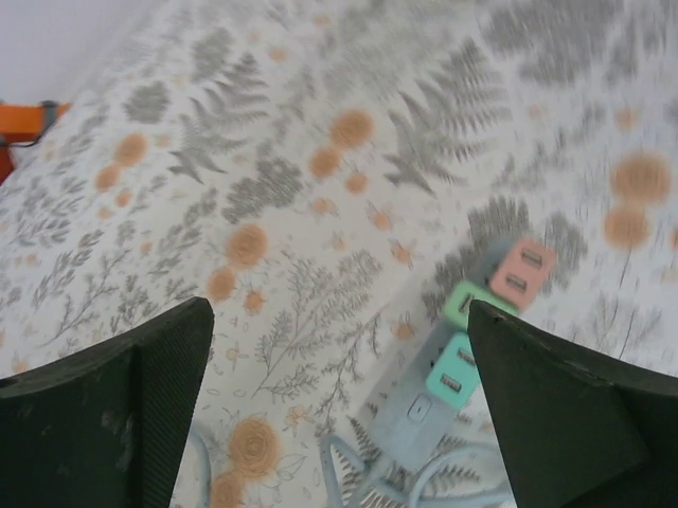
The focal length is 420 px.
Does a leftward nudge carry the teal plug at (x=452, y=380) away from the centre or toward the centre of the image?
toward the centre
Is the strip of image to the left of the teal plug at (x=452, y=380) narrower than the strip to its right?
no
